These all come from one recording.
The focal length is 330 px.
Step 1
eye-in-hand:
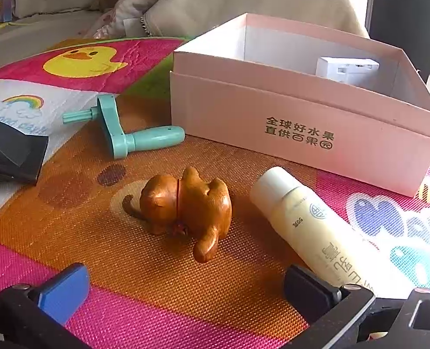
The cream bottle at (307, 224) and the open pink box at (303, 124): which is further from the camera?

Probably the open pink box.

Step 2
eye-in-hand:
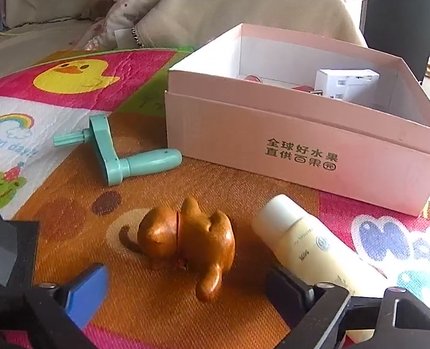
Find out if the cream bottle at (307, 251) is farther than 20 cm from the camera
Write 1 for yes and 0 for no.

0

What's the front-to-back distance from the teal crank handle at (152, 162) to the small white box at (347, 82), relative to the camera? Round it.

By about 8 cm.

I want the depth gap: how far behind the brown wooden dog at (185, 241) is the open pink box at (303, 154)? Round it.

Estimated 6 cm.

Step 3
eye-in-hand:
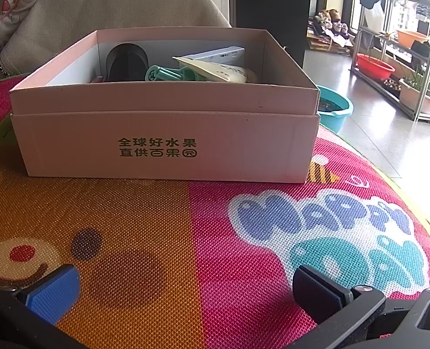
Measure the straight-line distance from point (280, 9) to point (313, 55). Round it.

I'd say 211 cm.

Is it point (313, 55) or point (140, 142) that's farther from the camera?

Point (313, 55), I'd say.

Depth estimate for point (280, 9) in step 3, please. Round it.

Around 92 cm.

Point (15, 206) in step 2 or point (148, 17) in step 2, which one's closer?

Looks like point (15, 206) in step 2.

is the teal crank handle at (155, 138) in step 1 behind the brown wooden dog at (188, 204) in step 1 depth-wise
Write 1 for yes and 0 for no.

1

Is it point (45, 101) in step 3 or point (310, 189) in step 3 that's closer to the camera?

Point (45, 101) in step 3, I think.

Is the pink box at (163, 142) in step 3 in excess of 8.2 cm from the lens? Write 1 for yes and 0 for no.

1

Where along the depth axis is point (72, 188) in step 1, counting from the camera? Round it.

Point (72, 188) in step 1 sits about 20 cm away.

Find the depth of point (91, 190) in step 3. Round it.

Estimated at 21 cm.

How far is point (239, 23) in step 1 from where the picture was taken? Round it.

I'd estimate 35 cm.

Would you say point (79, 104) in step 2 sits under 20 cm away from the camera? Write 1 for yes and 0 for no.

0

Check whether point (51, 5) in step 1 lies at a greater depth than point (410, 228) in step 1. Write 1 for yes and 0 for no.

1

